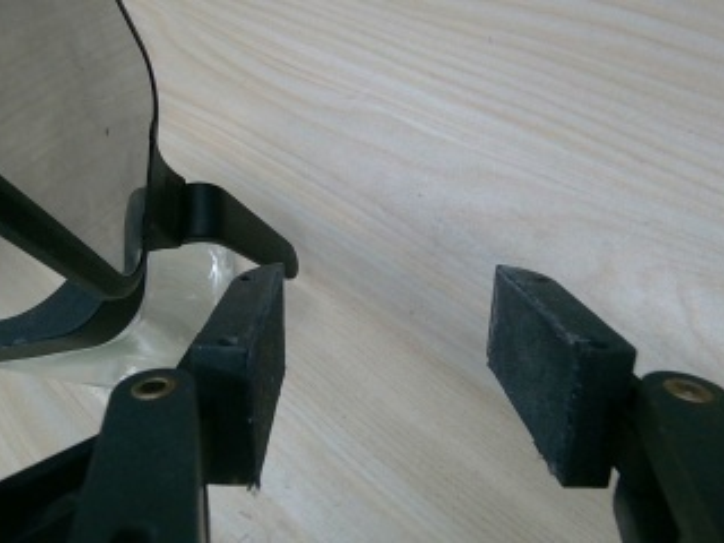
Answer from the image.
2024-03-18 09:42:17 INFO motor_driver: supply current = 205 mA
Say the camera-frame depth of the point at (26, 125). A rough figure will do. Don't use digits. eight centimetres
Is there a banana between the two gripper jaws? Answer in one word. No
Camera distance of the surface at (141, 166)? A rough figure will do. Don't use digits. twelve centimetres
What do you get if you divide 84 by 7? Dividing 84 by 7 gives 12.
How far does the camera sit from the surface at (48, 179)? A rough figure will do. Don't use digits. eight centimetres
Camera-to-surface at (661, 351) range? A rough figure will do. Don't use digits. eighteen centimetres
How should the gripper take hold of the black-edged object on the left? Gently, by its black edge
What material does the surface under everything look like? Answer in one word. Wood
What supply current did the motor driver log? The motor driver logged a supply current of 205 mA.
